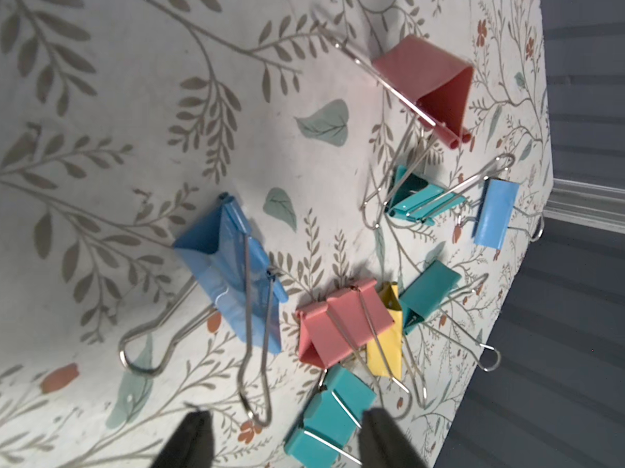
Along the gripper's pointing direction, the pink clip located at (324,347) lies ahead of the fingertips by 5.5 centimeters.
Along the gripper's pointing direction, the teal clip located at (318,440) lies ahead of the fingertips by 5.2 centimeters.
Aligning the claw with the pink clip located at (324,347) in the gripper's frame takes 1.9 centimeters to the right and 2.7 centimeters down.
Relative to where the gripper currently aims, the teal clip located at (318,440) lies 1.9 centimeters to the right and 8.4 centimeters down.
